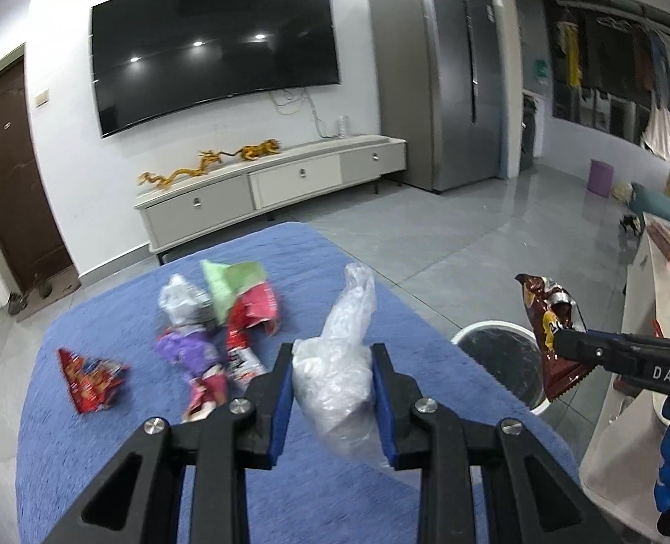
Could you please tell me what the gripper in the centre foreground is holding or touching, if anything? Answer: A crumpled clear plastic bag
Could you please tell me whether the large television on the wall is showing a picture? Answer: No, its screen is dark.
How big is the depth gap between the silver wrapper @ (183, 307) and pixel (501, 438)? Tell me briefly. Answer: Around 22.2 cm deeper.
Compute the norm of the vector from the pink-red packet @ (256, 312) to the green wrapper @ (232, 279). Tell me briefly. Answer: My estimate is 5.4 cm.
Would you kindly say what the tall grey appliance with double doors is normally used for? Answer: Keeping food cold
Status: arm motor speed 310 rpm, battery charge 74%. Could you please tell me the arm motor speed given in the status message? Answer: 310 rpm
